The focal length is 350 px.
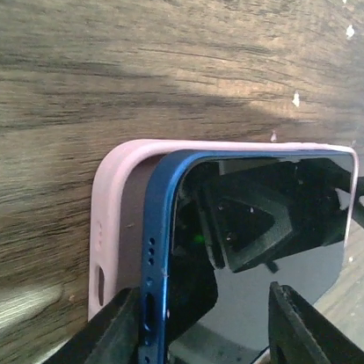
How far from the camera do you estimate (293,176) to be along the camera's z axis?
0.407 ft

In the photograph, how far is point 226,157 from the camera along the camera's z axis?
3.64 inches

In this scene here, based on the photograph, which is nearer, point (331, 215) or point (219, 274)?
point (219, 274)

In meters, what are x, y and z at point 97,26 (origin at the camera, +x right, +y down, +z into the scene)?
(-0.020, -0.038, 0.085)

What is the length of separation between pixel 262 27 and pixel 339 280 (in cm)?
17.9

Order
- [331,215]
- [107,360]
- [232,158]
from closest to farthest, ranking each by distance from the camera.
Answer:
1. [107,360]
2. [232,158]
3. [331,215]

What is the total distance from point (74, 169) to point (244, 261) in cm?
5.6

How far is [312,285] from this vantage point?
0.154 m

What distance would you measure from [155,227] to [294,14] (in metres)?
0.113

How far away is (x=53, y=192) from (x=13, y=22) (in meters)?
0.038

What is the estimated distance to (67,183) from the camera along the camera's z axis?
0.283ft

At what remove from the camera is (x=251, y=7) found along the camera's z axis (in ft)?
0.397

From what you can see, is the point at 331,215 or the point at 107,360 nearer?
the point at 107,360

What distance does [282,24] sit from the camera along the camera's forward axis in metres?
0.135

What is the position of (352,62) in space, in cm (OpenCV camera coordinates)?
(9.5, -6.7, 18.6)

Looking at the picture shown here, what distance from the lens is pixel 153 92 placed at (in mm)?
99

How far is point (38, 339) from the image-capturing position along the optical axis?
8.8cm
